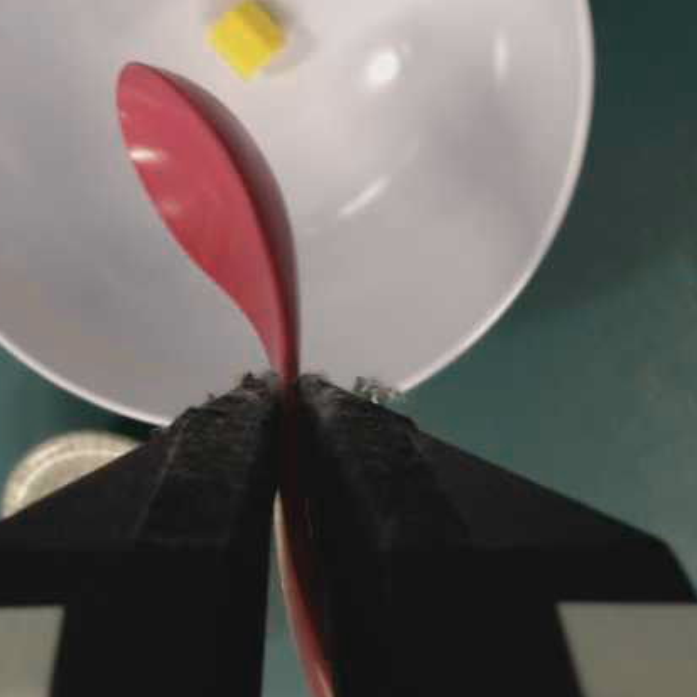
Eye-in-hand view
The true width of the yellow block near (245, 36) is 1.5 cm.
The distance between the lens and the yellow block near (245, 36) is 25.9 cm.
